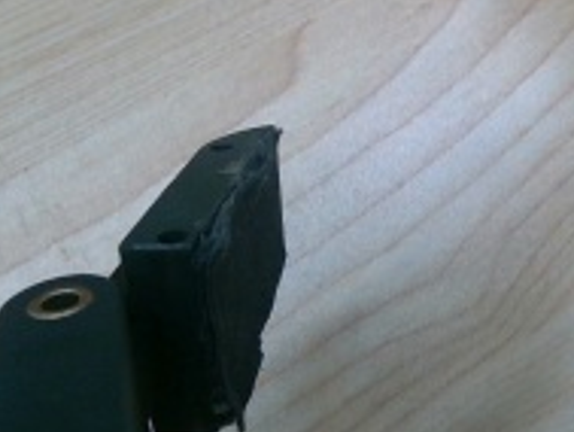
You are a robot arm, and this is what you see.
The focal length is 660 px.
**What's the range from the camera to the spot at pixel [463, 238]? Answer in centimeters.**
The depth is 12.5 cm.

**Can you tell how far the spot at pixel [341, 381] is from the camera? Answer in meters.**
Looks like 0.117 m.

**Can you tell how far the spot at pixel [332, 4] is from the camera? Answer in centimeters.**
That's 15.4 cm.

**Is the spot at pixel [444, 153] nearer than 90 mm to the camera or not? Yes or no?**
No.

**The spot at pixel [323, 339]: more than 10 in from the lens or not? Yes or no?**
No.

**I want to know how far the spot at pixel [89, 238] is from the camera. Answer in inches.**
The spot at pixel [89, 238] sits about 5.4 in away.

